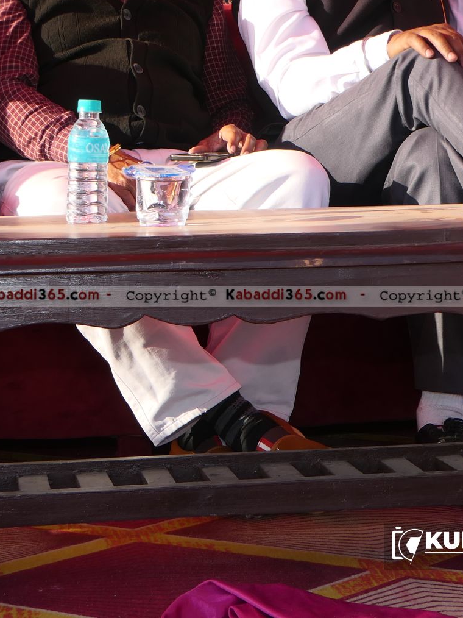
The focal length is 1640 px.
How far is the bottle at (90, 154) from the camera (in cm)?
209.0
